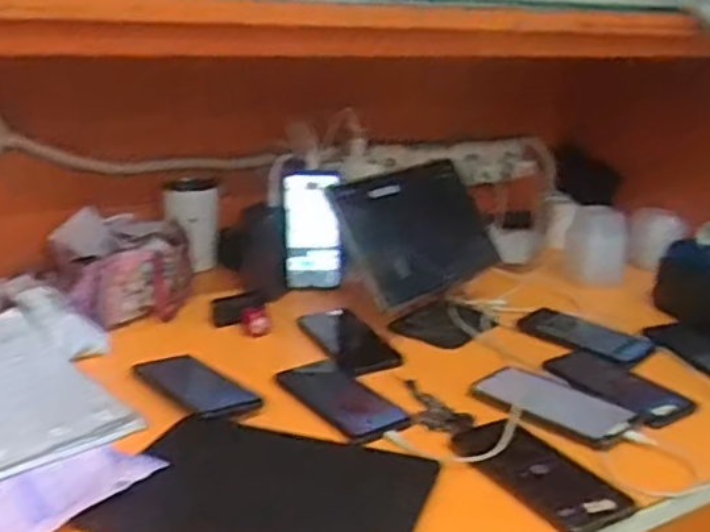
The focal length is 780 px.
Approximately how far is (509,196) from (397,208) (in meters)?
0.29

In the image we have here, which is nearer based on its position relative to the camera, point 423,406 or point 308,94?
point 423,406

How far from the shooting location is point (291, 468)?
77.6 cm

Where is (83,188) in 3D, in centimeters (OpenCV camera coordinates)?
(-37.3, -10.6, 109.9)

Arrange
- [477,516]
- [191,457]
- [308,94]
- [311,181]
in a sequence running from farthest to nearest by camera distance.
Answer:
[308,94] → [311,181] → [191,457] → [477,516]

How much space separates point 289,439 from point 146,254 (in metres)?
0.34

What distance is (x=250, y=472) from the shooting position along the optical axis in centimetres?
78.9

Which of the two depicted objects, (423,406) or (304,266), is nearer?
(423,406)

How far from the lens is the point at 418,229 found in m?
1.20

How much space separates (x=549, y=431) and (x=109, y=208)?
69.3 centimetres

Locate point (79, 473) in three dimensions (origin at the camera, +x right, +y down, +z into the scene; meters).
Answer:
(-0.235, 0.177, 0.682)

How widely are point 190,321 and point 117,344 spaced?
110 millimetres

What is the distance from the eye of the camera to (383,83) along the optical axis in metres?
1.41

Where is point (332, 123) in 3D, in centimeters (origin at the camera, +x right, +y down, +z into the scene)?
(-3.6, -23.1, 126.8)

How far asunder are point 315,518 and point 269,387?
145mm

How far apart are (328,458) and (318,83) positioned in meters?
0.70

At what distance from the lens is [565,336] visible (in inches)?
38.26

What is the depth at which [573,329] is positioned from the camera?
992 mm

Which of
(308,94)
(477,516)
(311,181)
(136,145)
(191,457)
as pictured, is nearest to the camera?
(477,516)

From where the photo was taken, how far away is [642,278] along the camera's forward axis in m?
1.16

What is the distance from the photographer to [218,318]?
1013 millimetres

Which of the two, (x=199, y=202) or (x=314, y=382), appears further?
(x=199, y=202)

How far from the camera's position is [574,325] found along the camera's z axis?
1.00 metres
